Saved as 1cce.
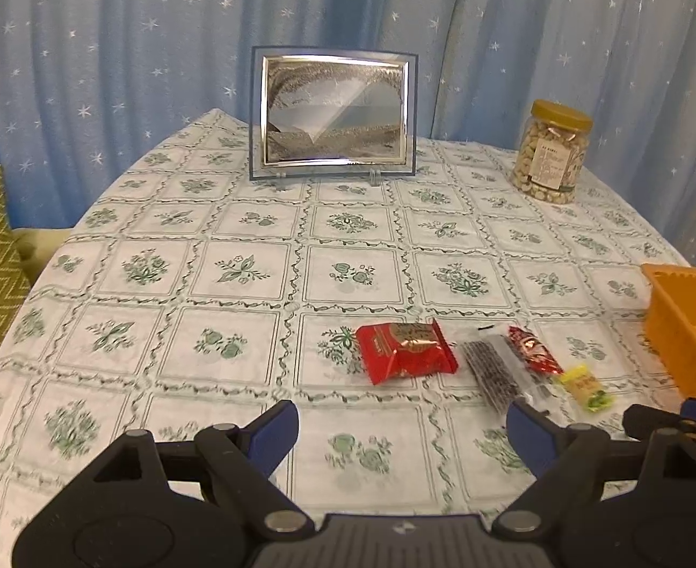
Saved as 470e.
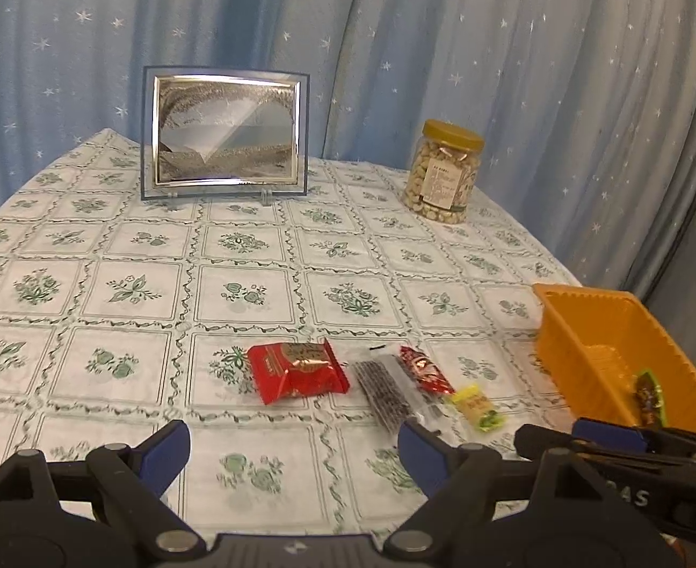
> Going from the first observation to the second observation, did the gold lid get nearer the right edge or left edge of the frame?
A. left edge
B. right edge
A
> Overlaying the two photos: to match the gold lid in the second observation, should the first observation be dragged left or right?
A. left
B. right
A
